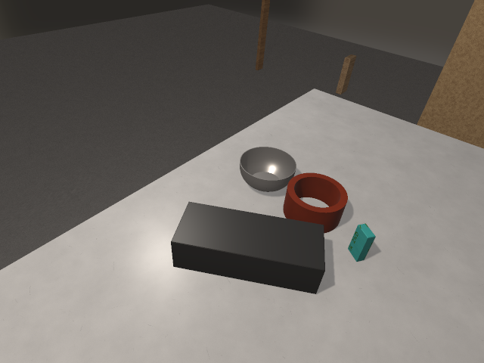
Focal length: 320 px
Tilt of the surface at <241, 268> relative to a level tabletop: 90°
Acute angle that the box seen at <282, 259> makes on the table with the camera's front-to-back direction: 83°
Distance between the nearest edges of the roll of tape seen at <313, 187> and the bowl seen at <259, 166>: 5 mm
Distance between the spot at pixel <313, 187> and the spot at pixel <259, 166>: 117 mm
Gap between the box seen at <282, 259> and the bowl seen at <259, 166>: 87 mm
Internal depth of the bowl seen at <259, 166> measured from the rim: 44 mm
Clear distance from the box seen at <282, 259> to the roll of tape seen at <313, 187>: 31 mm
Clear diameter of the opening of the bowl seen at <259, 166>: 100 mm
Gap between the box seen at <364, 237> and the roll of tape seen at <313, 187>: 40 mm
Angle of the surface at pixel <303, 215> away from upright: 0°
